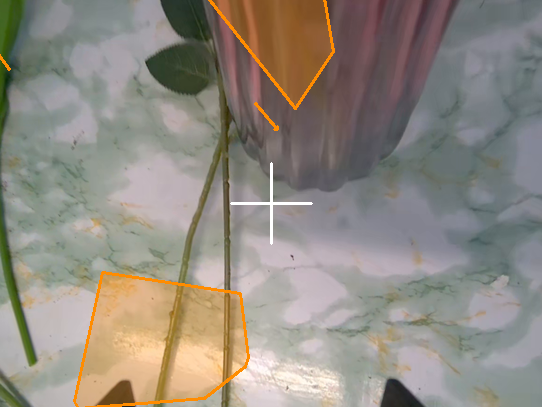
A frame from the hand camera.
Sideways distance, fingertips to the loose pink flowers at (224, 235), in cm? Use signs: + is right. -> -1.9
